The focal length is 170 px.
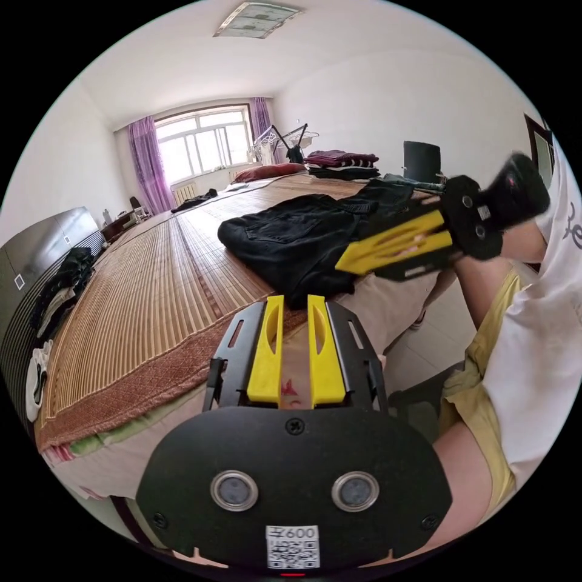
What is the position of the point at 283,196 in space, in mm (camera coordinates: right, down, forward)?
(-74, -706, 1089)

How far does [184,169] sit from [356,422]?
6.370 m

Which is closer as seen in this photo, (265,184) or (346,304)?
(346,304)

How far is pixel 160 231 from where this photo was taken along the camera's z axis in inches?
38.49

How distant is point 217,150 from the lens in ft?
13.091

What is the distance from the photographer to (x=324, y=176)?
1.333 meters

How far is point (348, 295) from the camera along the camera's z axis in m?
0.338

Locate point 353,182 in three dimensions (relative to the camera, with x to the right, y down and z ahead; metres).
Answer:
(0.495, -0.936, 1.183)

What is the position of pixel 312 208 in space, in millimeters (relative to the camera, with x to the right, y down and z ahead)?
(69, -325, 583)

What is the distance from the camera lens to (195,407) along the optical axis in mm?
195

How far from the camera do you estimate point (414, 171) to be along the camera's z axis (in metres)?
2.359

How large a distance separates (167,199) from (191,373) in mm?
5855

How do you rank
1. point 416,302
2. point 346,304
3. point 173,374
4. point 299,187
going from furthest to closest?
point 299,187, point 416,302, point 346,304, point 173,374

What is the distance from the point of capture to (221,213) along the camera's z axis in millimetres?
978

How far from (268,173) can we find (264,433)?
279.8cm

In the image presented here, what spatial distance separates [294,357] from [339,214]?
438 mm

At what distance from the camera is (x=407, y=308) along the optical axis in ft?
1.323

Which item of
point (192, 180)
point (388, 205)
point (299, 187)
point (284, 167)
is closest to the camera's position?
point (388, 205)

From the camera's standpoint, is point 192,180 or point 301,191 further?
point 192,180

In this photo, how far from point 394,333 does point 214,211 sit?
50.03 inches

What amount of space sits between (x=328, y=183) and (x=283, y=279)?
128.2 cm

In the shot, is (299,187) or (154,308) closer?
(154,308)

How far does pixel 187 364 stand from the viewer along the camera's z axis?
0.778ft
